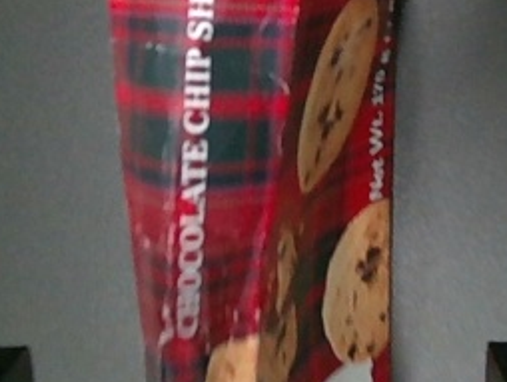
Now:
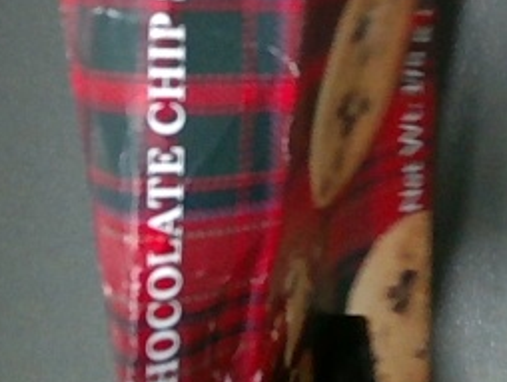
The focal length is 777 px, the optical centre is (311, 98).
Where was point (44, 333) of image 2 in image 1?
[27, 322]
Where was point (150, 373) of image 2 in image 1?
moved
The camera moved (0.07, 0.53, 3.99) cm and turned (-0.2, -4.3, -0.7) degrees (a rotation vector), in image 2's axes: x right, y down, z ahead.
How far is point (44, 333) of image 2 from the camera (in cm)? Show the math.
Same point in image 1: (27, 322)
Lens distortion: small
Without the rotation = (27, 322) rotated by (0.2, 4.3, 0.7) degrees = (89, 311)
Shift in x = 89 - 44 = 45 px
Pixels from centre = 89 - 311 = -222 px
Depth = (focal length · move right - pixels from centre · move ahead) / shift = (777 · 0.07 - (-222) · 3.99) / 45 = (54.39 - (-885.78)) / 45 = 940.17 / 45 = 20.9 cm
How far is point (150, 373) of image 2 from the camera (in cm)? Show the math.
Same point in image 1: it moved, so can't triangulate
Estimated depth ≈ 9.4 cm
